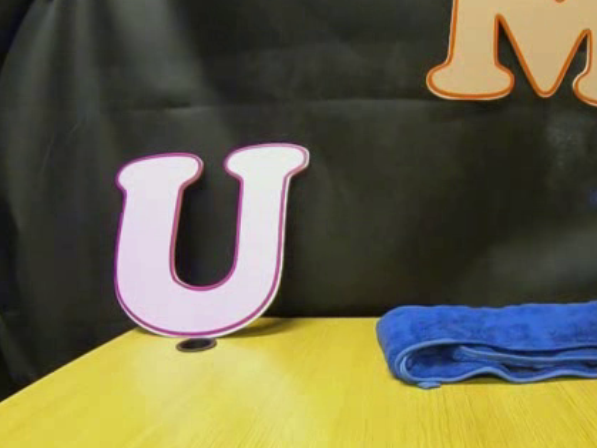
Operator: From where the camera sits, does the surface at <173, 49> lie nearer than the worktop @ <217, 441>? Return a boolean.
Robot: false
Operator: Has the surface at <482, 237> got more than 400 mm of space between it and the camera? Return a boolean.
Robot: true
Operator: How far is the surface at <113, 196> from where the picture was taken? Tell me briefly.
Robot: It's about 707 mm away.
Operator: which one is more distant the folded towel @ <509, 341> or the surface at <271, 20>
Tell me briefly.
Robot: The surface at <271, 20>.
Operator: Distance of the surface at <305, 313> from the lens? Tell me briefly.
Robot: Roughly 674 mm from the viewpoint.
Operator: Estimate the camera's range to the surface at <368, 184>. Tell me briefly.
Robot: 627 mm from the camera.
